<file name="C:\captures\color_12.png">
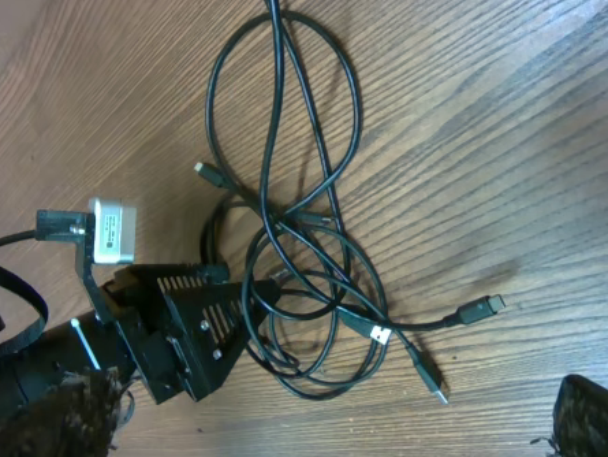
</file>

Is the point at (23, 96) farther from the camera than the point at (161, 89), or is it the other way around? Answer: the point at (23, 96)
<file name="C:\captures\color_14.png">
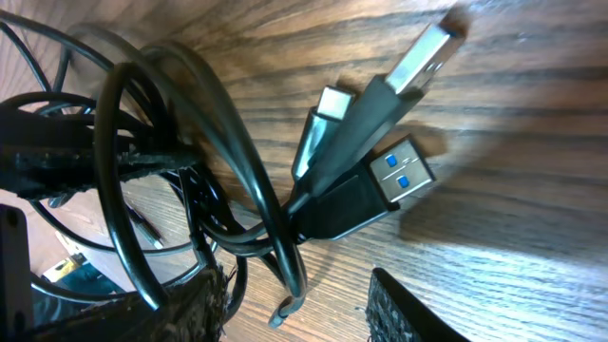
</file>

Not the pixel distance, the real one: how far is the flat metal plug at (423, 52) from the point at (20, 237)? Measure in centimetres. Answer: about 16.3 centimetres
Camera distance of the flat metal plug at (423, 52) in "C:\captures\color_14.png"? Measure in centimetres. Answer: about 6.1 centimetres
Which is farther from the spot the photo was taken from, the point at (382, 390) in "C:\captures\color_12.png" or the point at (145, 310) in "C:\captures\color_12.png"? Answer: the point at (382, 390) in "C:\captures\color_12.png"
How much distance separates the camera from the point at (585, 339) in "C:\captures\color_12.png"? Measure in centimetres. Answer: about 24.8 centimetres
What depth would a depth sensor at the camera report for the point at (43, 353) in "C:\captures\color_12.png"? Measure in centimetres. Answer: about 27.2 centimetres
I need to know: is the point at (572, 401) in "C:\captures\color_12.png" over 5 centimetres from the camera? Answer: yes
